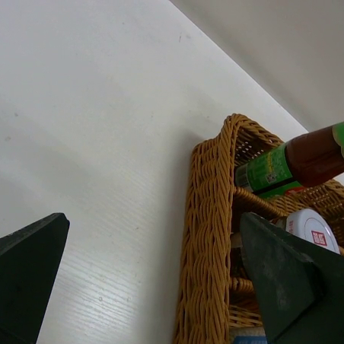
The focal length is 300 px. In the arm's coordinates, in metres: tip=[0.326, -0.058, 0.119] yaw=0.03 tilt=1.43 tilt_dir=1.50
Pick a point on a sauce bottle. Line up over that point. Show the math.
Sauce bottle: pixel (319, 152)
Where the gripper would land: (74, 265)
Gap right in the image: about 0.164 m
Gap up in the image: about 0.098 m
Image right, in the arm's axes = (cos(yaw), sin(yaw)) = (cos(0.03), sin(0.03)) = (1.000, 0.030)
Image up, in the arm's axes = (-sin(yaw), cos(yaw)) = (-0.030, 1.000)
Move = gap right * image right + gap up * image up = 0.164 * (1.000, 0.030) + 0.098 * (-0.030, 1.000) = (0.161, 0.103) m
New position = tip + move = (0.326, -0.058) + (0.161, 0.103) = (0.487, 0.045) m
Length of the move = sqrt(0.161^2 + 0.103^2) = 0.191 m
Already lined up (within 0.02 m)? 0.191 >= 0.02, so no
